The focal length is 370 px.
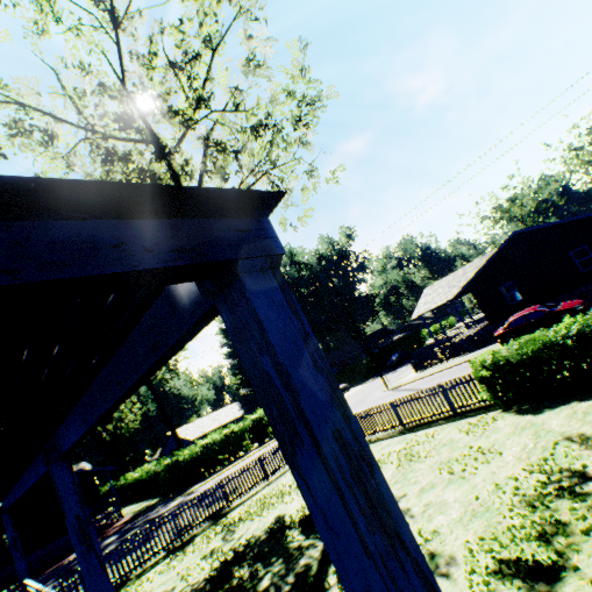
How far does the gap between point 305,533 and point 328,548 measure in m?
10.2

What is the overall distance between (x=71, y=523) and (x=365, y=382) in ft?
160

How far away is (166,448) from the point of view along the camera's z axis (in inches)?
2135

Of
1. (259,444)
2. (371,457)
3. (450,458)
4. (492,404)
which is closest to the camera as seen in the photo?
(371,457)

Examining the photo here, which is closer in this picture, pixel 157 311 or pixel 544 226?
pixel 157 311

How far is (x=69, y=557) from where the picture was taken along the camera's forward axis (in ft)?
84.2

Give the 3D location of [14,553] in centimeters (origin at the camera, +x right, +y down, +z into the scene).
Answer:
(-867, 792, 1109)

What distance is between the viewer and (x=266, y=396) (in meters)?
1.53

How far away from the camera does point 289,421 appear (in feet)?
4.79

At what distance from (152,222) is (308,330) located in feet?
2.47

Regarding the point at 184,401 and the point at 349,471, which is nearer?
the point at 349,471

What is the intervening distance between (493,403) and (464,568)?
312 inches

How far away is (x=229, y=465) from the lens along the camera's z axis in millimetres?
31973

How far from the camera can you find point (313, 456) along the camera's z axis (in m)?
1.40

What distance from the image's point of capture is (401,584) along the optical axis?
1.29m

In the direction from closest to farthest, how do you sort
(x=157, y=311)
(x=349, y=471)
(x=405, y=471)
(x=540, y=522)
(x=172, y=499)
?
1. (x=349, y=471)
2. (x=157, y=311)
3. (x=540, y=522)
4. (x=405, y=471)
5. (x=172, y=499)

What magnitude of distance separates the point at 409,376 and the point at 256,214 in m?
33.3

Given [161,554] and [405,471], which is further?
[161,554]

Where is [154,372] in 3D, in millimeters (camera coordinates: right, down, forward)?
(-1062, 578, 2753)

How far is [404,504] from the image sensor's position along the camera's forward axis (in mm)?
8900

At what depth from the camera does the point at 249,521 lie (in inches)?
533

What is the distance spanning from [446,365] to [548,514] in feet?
76.5

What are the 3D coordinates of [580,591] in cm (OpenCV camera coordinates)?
(342, 356, 439)
